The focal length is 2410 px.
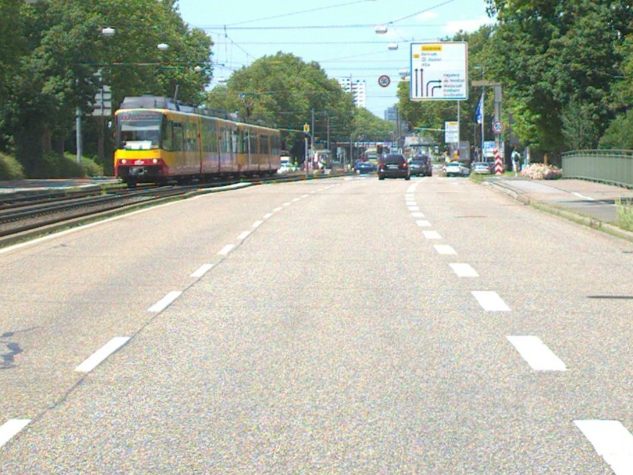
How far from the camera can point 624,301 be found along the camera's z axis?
2308 cm

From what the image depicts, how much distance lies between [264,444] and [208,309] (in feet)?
32.5

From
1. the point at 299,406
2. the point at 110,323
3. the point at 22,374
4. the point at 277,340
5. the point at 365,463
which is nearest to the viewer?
the point at 365,463

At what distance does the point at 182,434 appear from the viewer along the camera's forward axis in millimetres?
12694

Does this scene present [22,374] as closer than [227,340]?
Yes

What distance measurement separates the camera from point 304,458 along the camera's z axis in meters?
11.7

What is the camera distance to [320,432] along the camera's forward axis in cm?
1277

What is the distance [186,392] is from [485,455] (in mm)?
3578

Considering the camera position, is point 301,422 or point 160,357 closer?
point 301,422

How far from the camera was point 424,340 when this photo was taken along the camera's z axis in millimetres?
18633

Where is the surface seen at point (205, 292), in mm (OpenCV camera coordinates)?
(-1113, 555, 24328)

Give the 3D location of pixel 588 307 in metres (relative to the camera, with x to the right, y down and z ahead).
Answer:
(2.53, 0.65, 22.42)

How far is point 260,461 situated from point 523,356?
5.93 m

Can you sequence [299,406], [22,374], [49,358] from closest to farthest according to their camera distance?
[299,406] < [22,374] < [49,358]

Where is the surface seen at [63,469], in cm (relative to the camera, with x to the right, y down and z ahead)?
(-118, 107, 1130)

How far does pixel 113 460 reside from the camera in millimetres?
11657

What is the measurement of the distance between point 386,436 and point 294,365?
4.05 meters

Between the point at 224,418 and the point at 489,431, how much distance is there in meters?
1.53

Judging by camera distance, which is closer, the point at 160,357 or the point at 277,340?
the point at 160,357

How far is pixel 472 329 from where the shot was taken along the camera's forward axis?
19724 mm

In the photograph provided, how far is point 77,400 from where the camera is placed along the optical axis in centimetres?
1438

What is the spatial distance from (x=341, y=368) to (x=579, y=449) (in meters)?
4.57

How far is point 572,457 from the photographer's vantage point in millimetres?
11780
